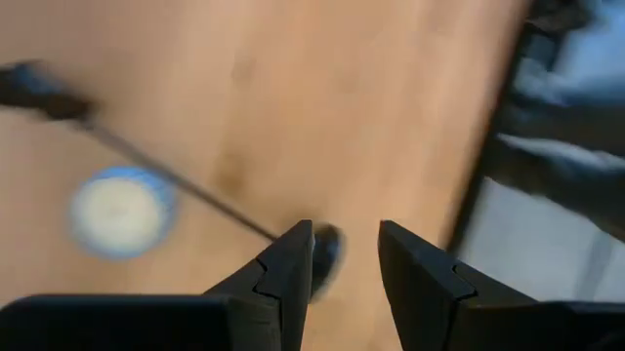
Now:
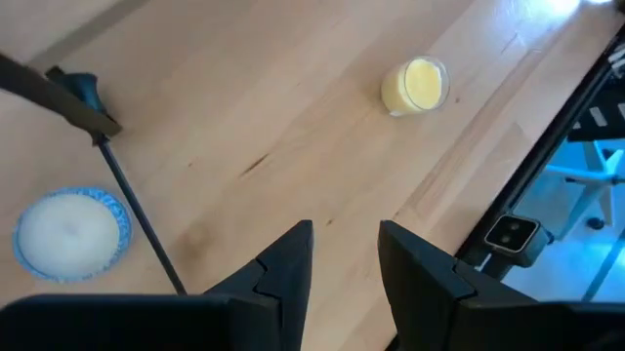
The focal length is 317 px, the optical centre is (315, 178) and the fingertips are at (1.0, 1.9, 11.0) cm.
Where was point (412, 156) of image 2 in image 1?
out of view
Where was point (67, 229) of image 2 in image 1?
[112, 214]
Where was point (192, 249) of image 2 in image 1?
[233, 179]
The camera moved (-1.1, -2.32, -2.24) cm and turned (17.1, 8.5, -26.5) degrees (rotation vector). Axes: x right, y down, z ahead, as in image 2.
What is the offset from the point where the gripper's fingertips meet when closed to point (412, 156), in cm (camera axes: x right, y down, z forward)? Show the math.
Match in image 1: out of view, so can't triangulate
Estimated depth ≈ 33.2 cm
Right of the camera = (x − centre x) × depth / focal length = (412 − 315) × 33.2 / 317 = 10.2 cm
Down from the camera = (y − centre y) × depth / focal length = (156 − 178) × 33.2 / 317 = -2.3 cm
Offset = (right, down, depth) − fingertips = (10.2, -2.3, 33.2) − (1.0, 1.9, 11.0) = (9.2, -4.2, 22.2) cm
Would the fingertips close on that exact spot? no
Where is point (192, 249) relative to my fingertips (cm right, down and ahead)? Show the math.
Match in image 1: (233, 179)
Lens distortion: small
Corrected for the turn = (233, 179) rotated by (-17.1, -8.5, 26.5) degrees = (165, 224)
Parallax in x = 165 − 192 = -27 px
Pixels from centre = 165 − 315 = -150 px
Depth = (focal length × move right − pixels from centre × move ahead) / parallax = (317 × (-1.1) − (-150) × (-2.24)) / (-27) = (-348.7 − 336) / (-27) = -684.7 / (-27) = 25.4 cm
Right of the camera = (x − centre x) × depth / focal length = (192 − 315) × 25.4 / 317 = -9.9 cm
Down from the camera = (y − centre y) × depth / focal length = (249 − 178) × 25.4 / 317 = 5.7 cm
Offset = (right, down, depth) − fingertips = (-9.9, 5.7, 25.4) − (1.0, 1.9, 11.0) = (-10.9, 3.8, 14.4) cm
Would the fingertips close on that exact spot? no
